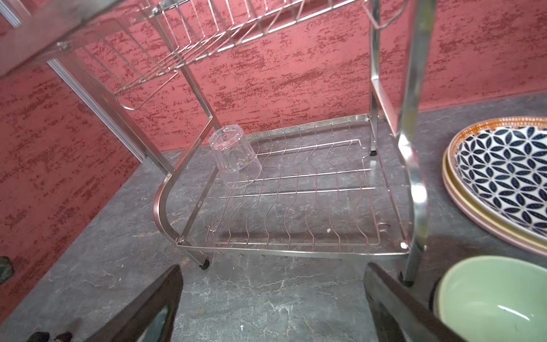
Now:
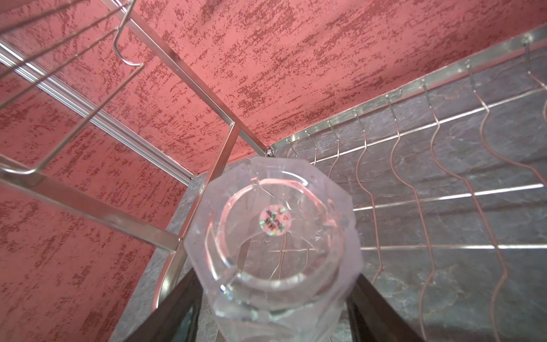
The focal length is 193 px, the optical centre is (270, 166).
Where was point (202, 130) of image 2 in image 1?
[175, 115]
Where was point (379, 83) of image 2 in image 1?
[305, 117]
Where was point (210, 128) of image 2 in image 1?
[183, 115]
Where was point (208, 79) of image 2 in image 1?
[196, 78]
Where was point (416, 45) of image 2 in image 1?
[324, 102]
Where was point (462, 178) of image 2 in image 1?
[327, 168]
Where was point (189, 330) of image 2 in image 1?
on the gripper
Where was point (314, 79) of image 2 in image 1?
[269, 102]
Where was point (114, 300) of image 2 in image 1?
[45, 250]
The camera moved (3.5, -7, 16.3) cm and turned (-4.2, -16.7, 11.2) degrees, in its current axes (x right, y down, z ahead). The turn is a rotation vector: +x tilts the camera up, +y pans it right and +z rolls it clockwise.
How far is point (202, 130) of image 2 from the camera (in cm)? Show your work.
Match in image 1: (175, 115)
Lens distortion: small
Corrected for the turn = (175, 115) rotated by (4.2, 16.7, -11.2) degrees = (228, 118)
Disparity in x = 228 - 202 = 26 px
Pixels from centre = 228 - 270 = -42 px
Depth = (focal length * move right - pixels from centre * move ahead) / disparity = (193 * 3.5 - (-42) * 16.3) / 26 = (675.5 - (-684.6)) / 26 = 1360.1 / 26 = 52.3 cm
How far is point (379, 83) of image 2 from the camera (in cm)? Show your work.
Match in image 1: (305, 117)
Lens distortion: small
Corrected for the turn = (305, 117) rotated by (4.2, 16.7, -11.2) degrees = (356, 83)
Disparity in x = 356 - 379 = -23 px
Pixels from centre = 356 - 270 = 86 px
Depth = (focal length * move right - pixels from centre * move ahead) / disparity = (193 * 3.5 - 86 * 16.3) / (-23) = (675.5 - 1401.8) / (-23) = -726.3 / (-23) = 31.6 cm
